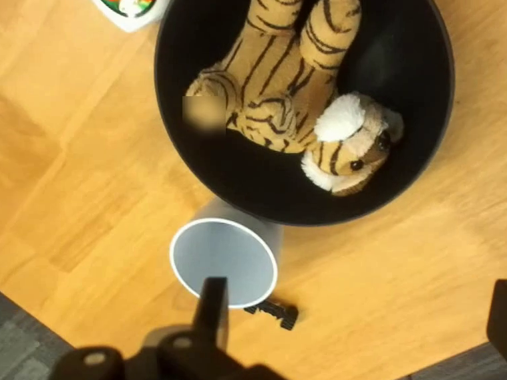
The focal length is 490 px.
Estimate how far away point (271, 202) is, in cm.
33.5
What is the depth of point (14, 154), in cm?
43.6
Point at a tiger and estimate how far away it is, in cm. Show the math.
Pixel: (262, 94)
Opposite edges: (234, 42), (403, 125)
Size in the image = √((403 - 234)² + (125 - 42)²) = 188 px
Real size ≈ 11.7 cm
Depth = focal length × real size / size in the image = 490 × 11.7 / 188 = 30.5 cm
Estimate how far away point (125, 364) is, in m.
0.11
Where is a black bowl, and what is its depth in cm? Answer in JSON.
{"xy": [399, 62], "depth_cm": 30.6}
